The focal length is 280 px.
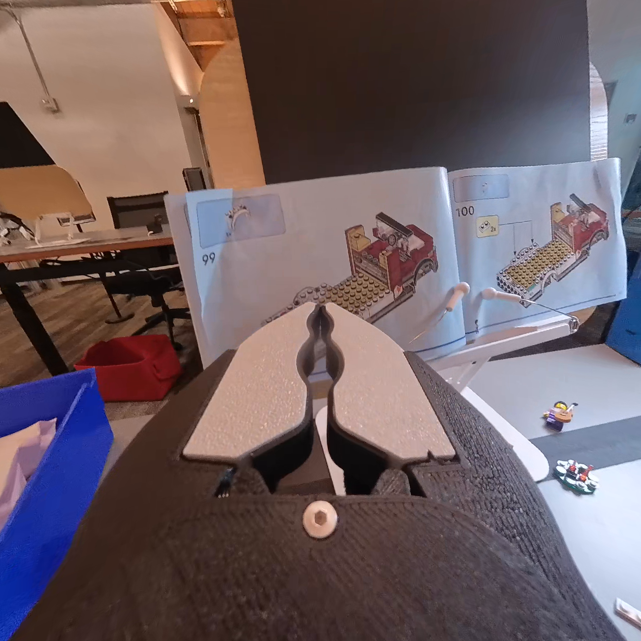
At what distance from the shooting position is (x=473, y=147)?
0.695 feet

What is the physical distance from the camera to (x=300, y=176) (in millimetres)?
183

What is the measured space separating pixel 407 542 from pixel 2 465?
38.5cm

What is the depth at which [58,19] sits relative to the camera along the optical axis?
3084 mm

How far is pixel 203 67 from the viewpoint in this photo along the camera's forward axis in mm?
4972

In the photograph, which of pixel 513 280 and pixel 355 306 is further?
pixel 513 280

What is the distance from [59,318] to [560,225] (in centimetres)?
392.8

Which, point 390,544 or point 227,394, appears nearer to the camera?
point 390,544

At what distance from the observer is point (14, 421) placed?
0.331 metres

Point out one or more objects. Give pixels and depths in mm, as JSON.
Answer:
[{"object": "white plate", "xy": [631, 615], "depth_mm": 190}, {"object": "guitar", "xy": [558, 415], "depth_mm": 333}, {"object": "open instruction booklet", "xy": [331, 250], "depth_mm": 180}]

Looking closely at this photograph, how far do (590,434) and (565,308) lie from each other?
0.187 meters

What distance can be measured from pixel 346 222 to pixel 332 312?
88mm

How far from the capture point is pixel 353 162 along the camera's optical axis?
19.0 centimetres

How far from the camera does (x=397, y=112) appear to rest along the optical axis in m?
0.195

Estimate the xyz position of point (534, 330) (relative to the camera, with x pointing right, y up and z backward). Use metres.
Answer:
(0.175, -0.008, -0.231)

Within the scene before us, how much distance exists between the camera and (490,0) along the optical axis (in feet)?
0.681

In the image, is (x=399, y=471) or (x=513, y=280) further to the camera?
(x=513, y=280)

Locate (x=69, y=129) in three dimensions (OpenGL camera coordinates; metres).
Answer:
(-2.985, 2.275, -3.442)
